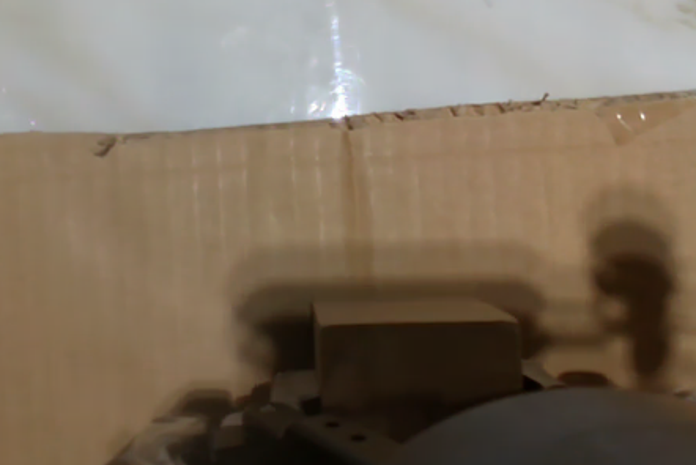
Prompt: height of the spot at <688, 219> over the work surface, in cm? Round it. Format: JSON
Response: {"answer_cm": 0}

